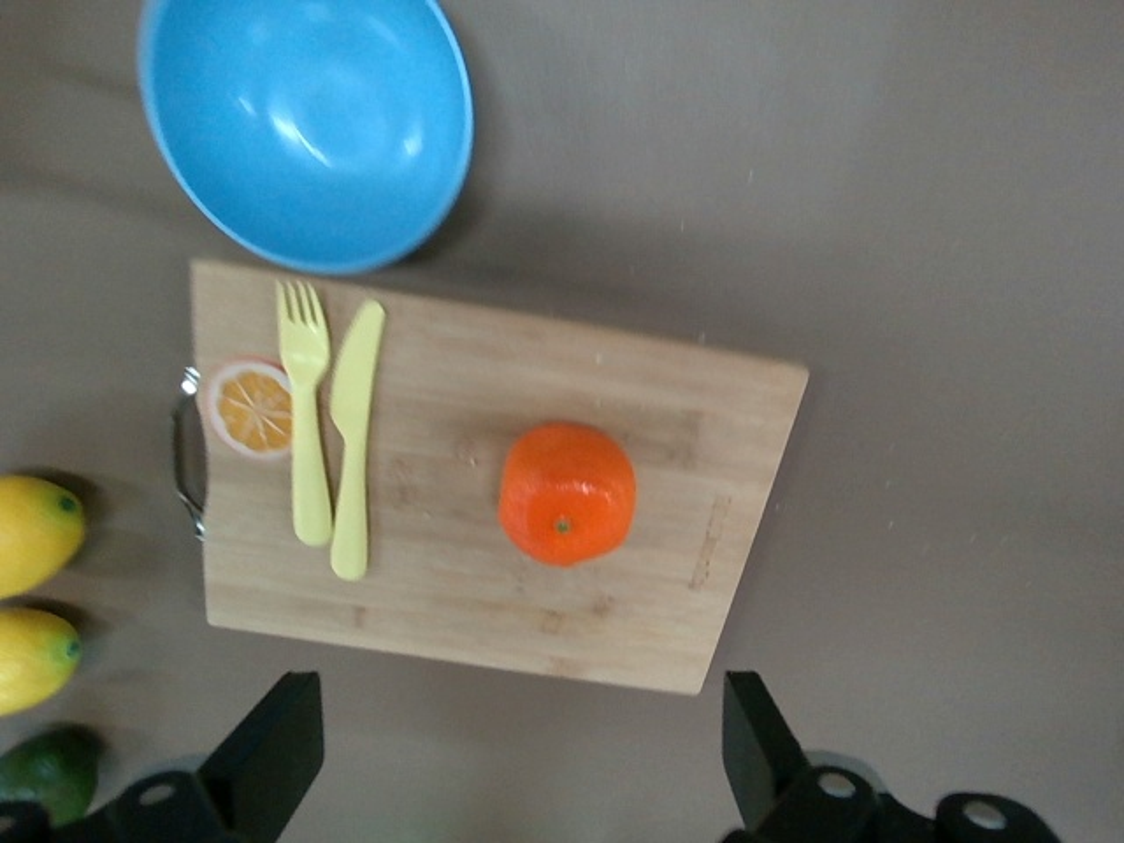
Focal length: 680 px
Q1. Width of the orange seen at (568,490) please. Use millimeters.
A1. About 68 mm.

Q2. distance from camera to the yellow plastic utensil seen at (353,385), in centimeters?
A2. About 36.8 cm.

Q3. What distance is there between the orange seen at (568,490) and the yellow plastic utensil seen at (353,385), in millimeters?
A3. About 132 mm.

